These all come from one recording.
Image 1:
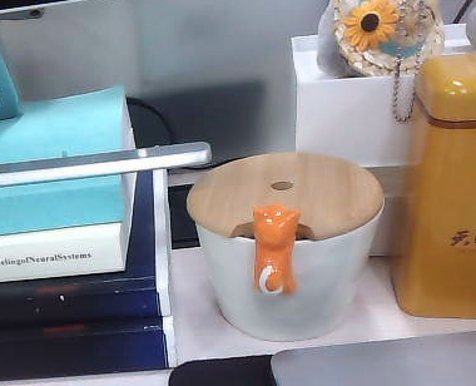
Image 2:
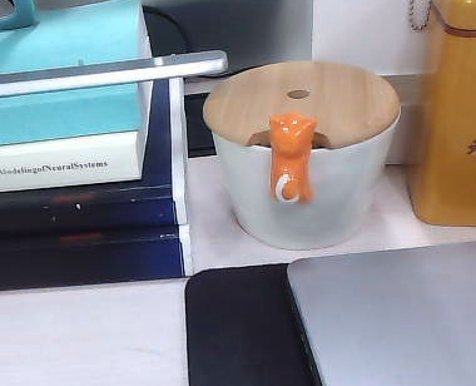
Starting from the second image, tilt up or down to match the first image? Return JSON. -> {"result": "up"}
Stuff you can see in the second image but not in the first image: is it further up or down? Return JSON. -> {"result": "down"}
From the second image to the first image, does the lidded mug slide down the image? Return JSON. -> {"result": "yes"}
